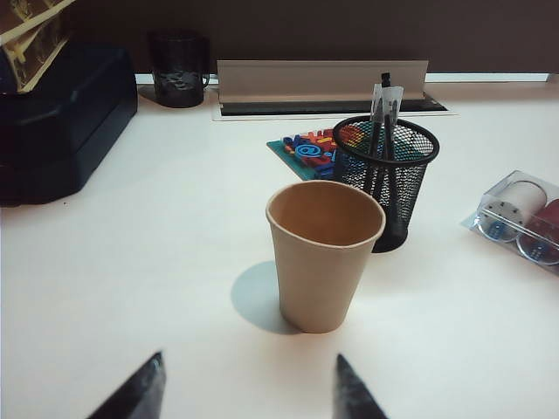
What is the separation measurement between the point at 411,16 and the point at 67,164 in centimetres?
59.2

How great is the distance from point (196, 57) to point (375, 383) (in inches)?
20.28

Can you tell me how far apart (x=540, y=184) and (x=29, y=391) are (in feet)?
1.522

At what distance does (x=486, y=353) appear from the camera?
0.935 feet

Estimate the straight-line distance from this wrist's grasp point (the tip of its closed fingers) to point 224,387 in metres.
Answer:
0.179

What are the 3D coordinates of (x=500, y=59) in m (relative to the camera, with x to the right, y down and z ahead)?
(0.409, -0.290, 0.765)

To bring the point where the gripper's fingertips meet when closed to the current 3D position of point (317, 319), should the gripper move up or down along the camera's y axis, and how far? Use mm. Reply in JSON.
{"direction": "down", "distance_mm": 39}

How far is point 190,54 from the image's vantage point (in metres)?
0.584

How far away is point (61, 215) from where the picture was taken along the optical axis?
385 mm

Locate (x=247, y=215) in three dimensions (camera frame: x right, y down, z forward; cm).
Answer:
(-4.0, 0.5, 40.1)

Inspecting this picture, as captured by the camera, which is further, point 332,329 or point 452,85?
point 452,85

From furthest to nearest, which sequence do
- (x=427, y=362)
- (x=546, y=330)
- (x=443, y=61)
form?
(x=443, y=61) > (x=546, y=330) > (x=427, y=362)

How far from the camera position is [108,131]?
479mm

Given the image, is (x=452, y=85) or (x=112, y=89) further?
(x=452, y=85)

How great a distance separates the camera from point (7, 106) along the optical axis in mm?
369

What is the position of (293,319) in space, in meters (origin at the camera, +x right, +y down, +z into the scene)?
(0.004, 0.080, 0.291)

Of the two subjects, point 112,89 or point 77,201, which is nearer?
point 77,201

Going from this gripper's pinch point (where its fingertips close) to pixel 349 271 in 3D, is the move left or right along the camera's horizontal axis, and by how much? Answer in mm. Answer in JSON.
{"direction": "right", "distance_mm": 48}

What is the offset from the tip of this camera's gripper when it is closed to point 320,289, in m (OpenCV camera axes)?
(0.031, 0.013, 0.161)

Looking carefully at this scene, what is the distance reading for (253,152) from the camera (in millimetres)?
511

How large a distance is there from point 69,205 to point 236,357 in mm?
245

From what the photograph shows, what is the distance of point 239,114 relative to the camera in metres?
0.605

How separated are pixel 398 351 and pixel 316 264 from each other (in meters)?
0.101

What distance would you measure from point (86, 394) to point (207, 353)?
7.6 centimetres

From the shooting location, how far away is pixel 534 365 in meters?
0.279

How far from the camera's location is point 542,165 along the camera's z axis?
20.59 inches

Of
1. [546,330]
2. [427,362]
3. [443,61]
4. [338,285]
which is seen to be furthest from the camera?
[443,61]
